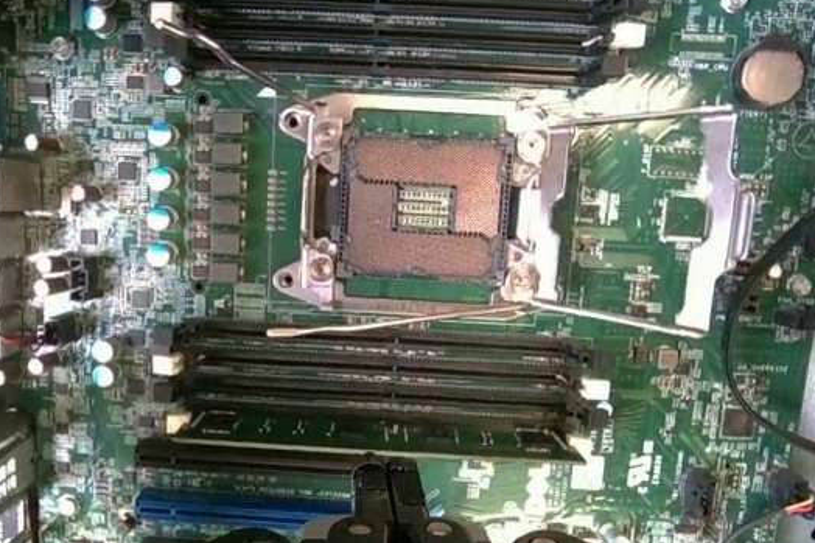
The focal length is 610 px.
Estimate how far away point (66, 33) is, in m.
0.213
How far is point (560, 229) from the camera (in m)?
0.209
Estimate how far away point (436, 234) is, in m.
0.214
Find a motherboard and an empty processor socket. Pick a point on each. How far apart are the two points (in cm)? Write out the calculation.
Motherboard: at (654, 226), depth ≈ 21.3 cm
Empty processor socket: at (423, 212), depth ≈ 21.4 cm
Offset across the image ≈ 8.1 cm
Depth offset = 21.4 - 21.3 = 0.1 cm
Straight-line distance = √(offset across the image² + depth offset²) = √(8.1² + 0.1²) = 8.1 cm
